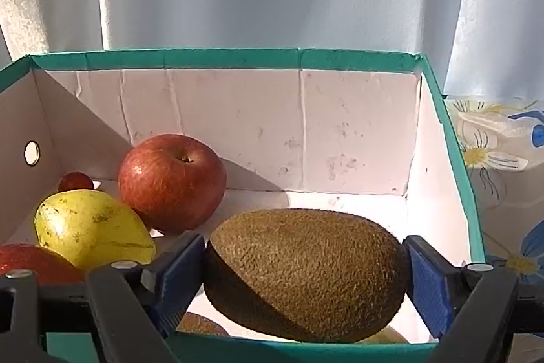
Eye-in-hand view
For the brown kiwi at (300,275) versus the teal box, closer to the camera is the brown kiwi.
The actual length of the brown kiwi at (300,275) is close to 5 cm.
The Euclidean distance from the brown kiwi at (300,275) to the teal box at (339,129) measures 20 cm.
